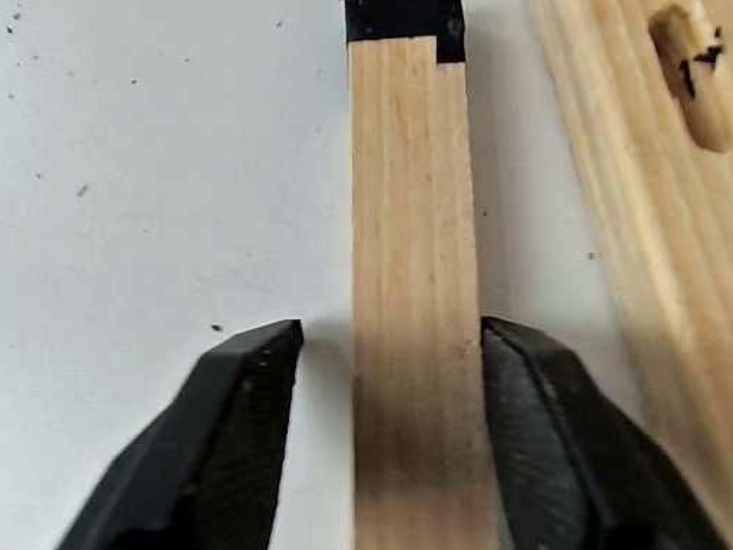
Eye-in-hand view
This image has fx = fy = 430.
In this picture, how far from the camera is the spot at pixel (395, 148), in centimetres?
9.8 centimetres
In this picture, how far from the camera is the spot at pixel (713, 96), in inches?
3.7 inches
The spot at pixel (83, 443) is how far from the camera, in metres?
0.103 metres
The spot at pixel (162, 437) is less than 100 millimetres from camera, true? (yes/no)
Yes
